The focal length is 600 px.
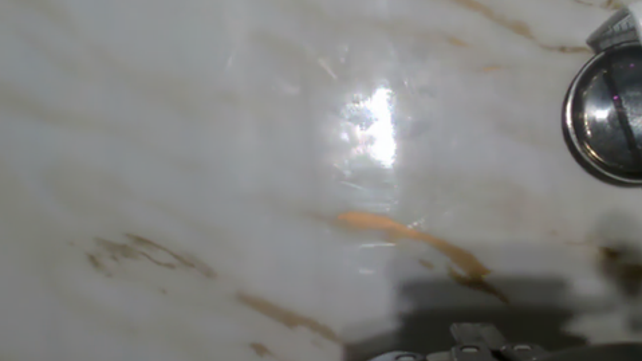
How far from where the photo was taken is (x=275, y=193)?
35.4cm

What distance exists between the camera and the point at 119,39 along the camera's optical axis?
366 millimetres

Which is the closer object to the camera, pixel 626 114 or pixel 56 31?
pixel 626 114

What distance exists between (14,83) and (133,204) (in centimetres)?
9.9

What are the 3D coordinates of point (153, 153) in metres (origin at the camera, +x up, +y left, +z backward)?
(0.015, 0.097, -0.362)

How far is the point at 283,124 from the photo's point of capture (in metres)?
0.35

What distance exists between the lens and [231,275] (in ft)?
1.17

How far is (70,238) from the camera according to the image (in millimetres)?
366

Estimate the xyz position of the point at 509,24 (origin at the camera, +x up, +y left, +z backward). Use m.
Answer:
(0.089, -0.108, -0.341)

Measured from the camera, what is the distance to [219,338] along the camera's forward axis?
1.165 ft

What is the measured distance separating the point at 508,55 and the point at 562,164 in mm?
69

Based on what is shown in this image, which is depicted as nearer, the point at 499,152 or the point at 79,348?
the point at 499,152

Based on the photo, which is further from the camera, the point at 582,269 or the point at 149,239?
the point at 149,239

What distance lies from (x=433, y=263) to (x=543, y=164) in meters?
0.09

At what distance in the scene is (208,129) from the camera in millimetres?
359

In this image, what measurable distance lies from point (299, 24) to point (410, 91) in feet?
0.25

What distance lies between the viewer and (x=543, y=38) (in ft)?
1.11

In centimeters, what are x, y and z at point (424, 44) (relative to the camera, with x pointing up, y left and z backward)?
(7.8, -5.9, -34.6)

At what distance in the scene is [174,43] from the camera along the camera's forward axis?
14.27 inches

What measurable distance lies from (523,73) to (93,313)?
0.28 meters

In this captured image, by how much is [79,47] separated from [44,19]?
0.03 metres
